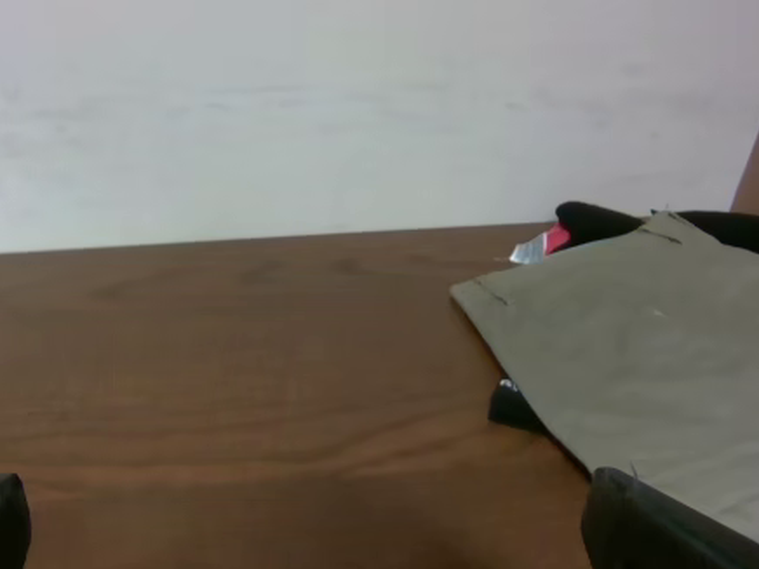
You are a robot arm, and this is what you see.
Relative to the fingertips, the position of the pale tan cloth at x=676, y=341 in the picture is higher.
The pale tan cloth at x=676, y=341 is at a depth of 15 in.
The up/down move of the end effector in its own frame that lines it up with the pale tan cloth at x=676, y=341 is 4 in down.
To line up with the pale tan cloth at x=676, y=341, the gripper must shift right.
